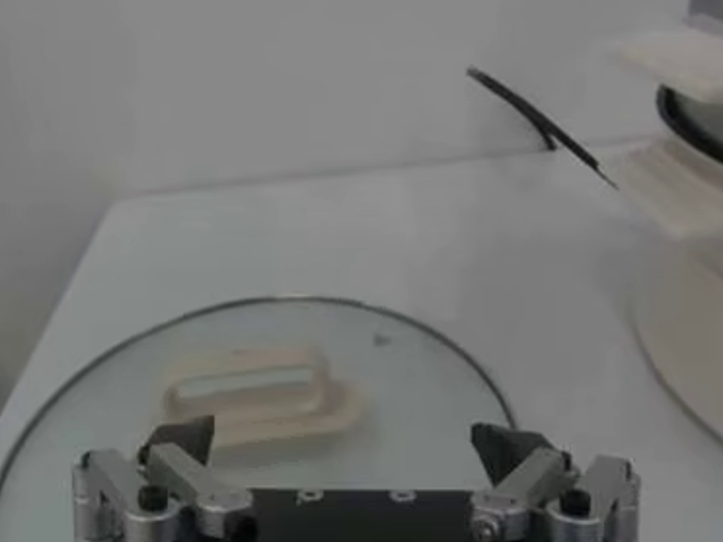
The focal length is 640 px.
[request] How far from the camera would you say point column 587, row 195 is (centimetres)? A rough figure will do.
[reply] 58 cm from the camera.
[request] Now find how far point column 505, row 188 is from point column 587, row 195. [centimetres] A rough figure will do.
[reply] That's roughly 7 cm.
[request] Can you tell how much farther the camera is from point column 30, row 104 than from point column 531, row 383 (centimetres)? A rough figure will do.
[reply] About 19 cm.
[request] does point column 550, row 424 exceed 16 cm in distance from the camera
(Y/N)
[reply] Y
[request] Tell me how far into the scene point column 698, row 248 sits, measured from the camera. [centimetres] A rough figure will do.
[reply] Approximately 29 cm.
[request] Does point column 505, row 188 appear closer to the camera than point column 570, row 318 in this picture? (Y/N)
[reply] N
